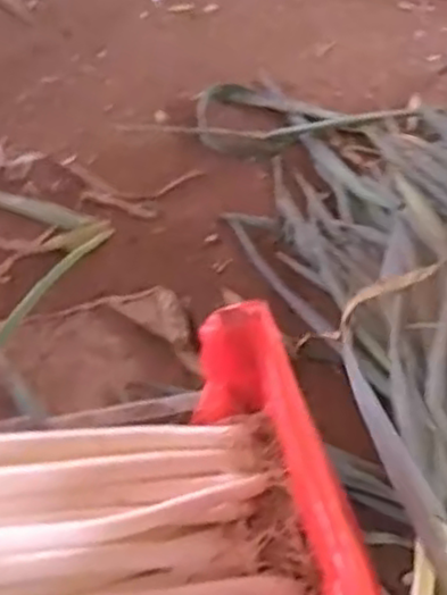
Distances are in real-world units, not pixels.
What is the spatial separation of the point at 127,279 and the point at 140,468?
0.53m

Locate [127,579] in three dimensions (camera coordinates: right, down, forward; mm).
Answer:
(-73, 219, 596)

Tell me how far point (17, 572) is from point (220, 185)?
31.14 inches

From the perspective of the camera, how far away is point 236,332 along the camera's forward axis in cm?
62.2

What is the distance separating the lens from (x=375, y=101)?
4.568 feet

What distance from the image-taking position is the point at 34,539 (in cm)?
59.1

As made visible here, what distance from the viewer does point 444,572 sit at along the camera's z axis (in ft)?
1.73

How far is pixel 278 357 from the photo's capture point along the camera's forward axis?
0.60 meters

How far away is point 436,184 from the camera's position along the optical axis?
1081mm

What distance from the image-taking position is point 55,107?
1399 mm

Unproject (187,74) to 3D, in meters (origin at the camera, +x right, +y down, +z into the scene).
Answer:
(-0.063, -0.411, 1.471)

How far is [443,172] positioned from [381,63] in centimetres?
45.7

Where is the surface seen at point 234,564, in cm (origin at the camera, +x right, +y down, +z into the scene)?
(0.9, 21.0, 59.6)

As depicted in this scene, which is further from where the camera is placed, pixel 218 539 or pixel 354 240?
pixel 354 240

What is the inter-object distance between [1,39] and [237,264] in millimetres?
773

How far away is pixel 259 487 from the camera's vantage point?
621 mm

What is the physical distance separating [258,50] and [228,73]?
9.5 cm

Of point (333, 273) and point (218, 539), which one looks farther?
point (333, 273)

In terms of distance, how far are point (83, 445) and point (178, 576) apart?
14.4 cm

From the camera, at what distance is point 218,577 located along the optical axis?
59.5cm
